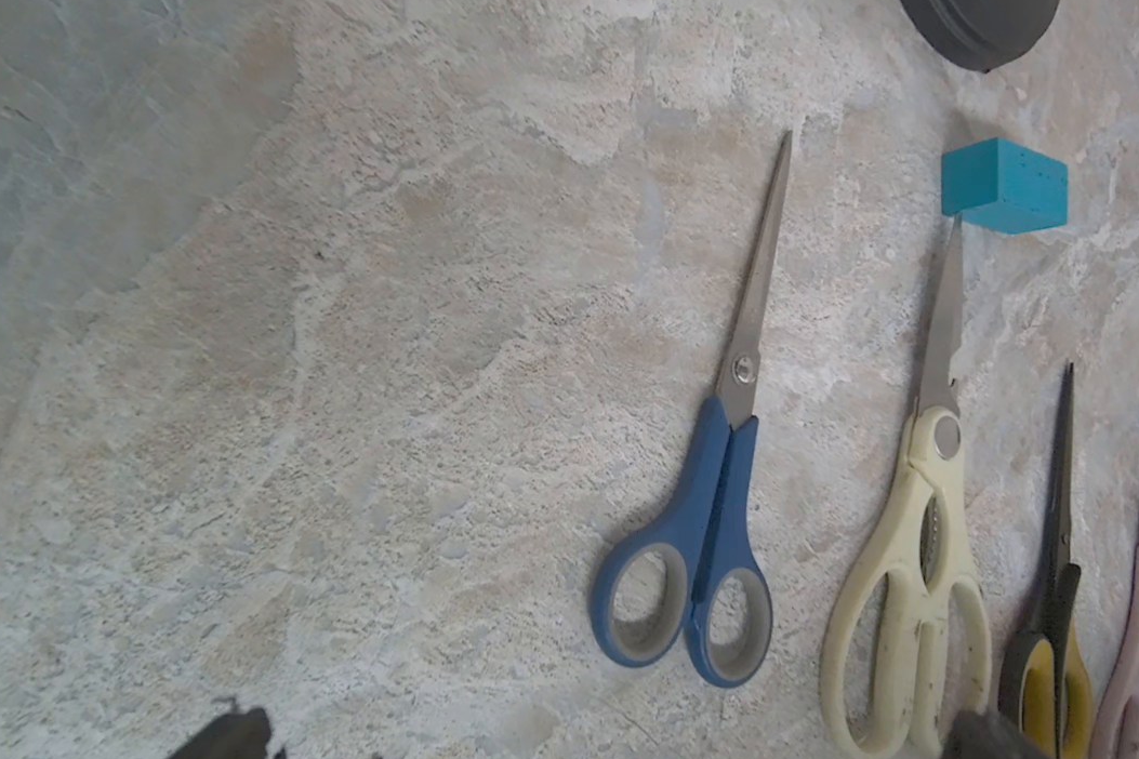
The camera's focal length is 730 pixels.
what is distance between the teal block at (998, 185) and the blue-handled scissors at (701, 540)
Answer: 17.5 cm.
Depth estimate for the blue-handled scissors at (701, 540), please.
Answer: 21.6 cm.
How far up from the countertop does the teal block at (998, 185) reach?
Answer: 2.4 cm.
